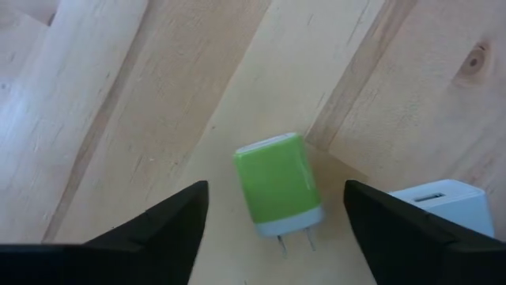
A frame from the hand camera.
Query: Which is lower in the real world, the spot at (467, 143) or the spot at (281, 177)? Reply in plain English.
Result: The one that's lower is the spot at (467, 143).
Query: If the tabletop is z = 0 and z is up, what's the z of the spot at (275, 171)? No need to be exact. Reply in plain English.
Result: Measured up from the tabletop, the spot at (275, 171) is at 3 cm.
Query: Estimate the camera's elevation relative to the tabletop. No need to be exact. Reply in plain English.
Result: The lens's height over the tabletop is 12 cm.
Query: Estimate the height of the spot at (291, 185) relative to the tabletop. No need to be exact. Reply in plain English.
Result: The spot at (291, 185) is 3 cm above the tabletop.
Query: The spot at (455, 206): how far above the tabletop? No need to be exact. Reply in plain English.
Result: Measured up from the tabletop, the spot at (455, 206) is at 2 cm.
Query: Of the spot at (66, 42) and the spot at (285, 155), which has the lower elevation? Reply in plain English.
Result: The one that's lower is the spot at (66, 42).
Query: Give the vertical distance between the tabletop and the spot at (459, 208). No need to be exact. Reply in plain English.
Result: Measured up from the tabletop, the spot at (459, 208) is at 2 cm.
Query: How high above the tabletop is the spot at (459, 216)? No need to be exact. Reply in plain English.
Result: Measured up from the tabletop, the spot at (459, 216) is at 2 cm.
